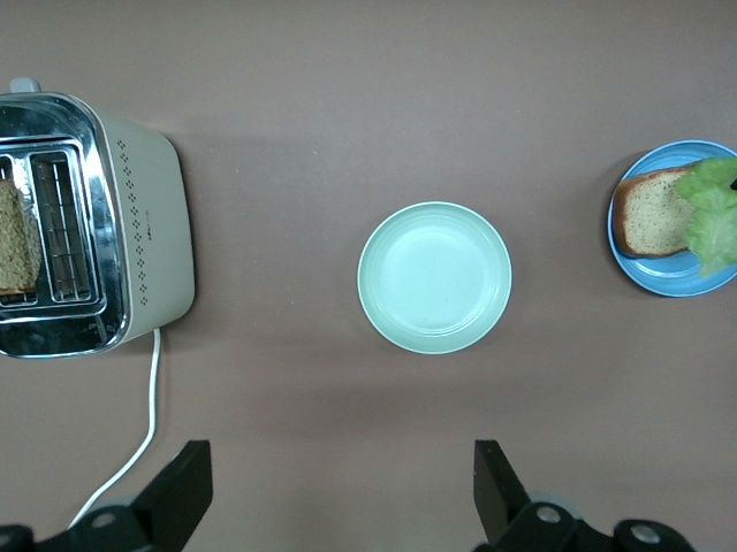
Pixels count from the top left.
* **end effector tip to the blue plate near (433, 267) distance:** 44.6 cm
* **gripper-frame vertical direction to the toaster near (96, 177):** up
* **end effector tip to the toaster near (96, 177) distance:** 38.3 cm
